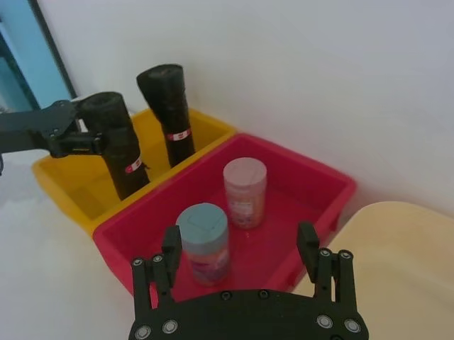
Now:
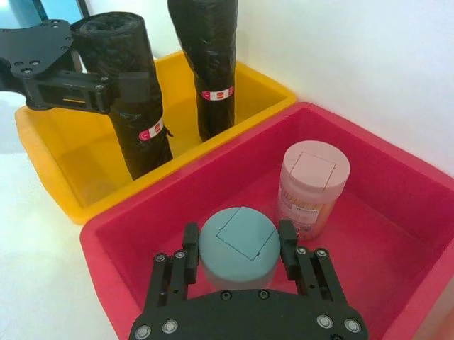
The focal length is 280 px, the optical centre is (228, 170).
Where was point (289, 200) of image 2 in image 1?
[232, 199]
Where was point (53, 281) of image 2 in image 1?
[71, 283]
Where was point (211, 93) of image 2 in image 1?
[174, 135]
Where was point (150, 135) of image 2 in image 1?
[133, 169]
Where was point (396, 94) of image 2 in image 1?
[293, 121]
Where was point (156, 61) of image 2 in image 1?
[132, 117]
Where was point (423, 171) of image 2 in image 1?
[318, 167]
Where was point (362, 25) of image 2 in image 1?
[263, 81]
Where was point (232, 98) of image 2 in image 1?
[190, 136]
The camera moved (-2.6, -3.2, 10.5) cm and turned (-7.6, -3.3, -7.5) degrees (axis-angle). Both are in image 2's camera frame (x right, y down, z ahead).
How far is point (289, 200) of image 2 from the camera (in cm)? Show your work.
In image 1: (232, 199)
Lens distortion: small
With the camera's turn undone = (232, 199) rotated by (7.6, 3.3, 7.5) degrees = (247, 163)
Parallax in x = 247 − 289 = -42 px
Pixels from centre = 247 − 228 = 19 px
Depth = (focal length × move right − pixels from centre × move ahead) / parallax = (280 × (-2.6) − 19 × 10.5) / (-42) = (-728 − 199.5) / (-42) = -927.5 / (-42) = 22.1 cm
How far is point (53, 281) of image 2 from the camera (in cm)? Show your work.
In image 1: (71, 283)
Lens distortion: small
With the camera's turn undone = (71, 283) rotated by (7.6, 3.3, 7.5) degrees = (87, 221)
Parallax in y = 221 − 281 = -60 px
Pixels from centre = 221 − 170 = 51 px
Depth = (focal length × move down − pixels from centre × move ahead) / parallax = (280 × (-3.2) − 51 × 10.5) / (-60) = (-896 − 535.5) / (-60) = -1431.5 / (-60) = 23.9 cm
